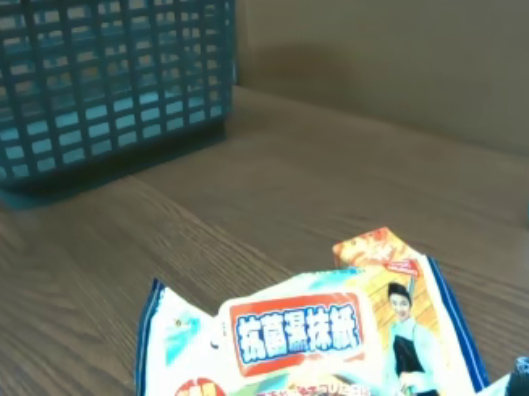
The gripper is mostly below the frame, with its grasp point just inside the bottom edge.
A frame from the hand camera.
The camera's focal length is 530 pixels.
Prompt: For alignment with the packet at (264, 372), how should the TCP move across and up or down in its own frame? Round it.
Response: 1 centimetre right / 15 centimetres down

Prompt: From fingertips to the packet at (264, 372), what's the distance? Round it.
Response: About 22 centimetres

